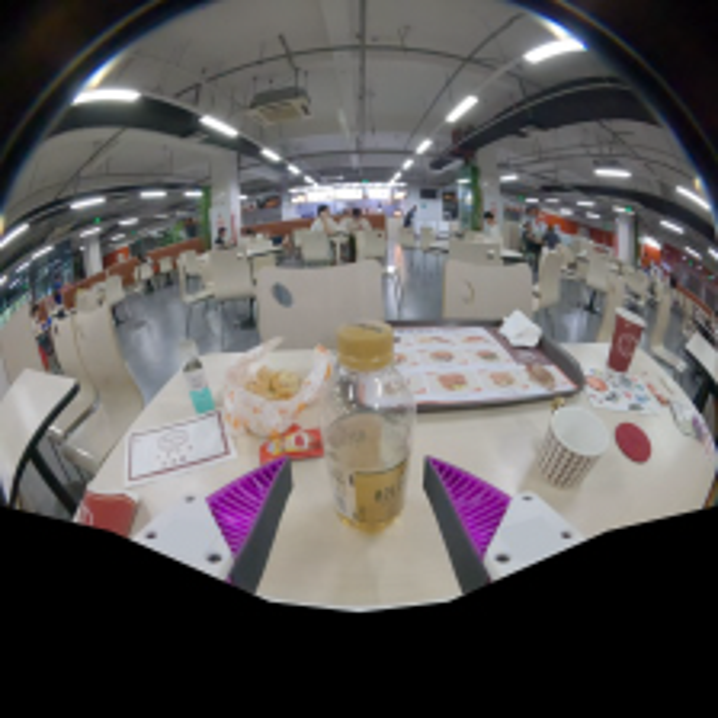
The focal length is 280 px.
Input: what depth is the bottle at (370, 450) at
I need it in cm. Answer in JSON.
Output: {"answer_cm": 15.2}
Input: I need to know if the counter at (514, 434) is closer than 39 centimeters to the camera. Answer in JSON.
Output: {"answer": true}
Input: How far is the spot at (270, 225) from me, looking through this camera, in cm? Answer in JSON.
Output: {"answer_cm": 572.8}
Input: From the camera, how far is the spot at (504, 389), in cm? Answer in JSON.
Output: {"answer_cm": 38.4}
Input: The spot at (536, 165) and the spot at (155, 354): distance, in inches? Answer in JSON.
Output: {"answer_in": 330.2}
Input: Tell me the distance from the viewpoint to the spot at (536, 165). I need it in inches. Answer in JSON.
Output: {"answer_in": 179.4}
